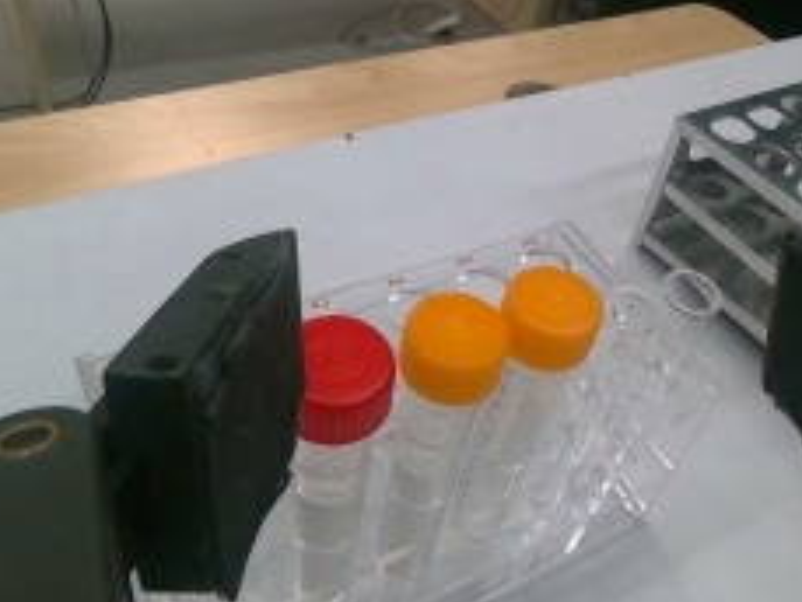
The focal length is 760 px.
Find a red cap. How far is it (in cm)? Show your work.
Pixel: (348, 351)
Endpoints: (346, 444), (351, 321)
Apparent size = √((351 - 346)² + (444 - 321)²) = 123 px
True size ≈ 2.1 cm
Distance from the camera = focal length · true size / apparent size = 760 · 2.1 / 123 = 13.0 cm
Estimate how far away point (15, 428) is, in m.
0.067
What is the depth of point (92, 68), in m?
1.635
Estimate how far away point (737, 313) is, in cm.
32.4
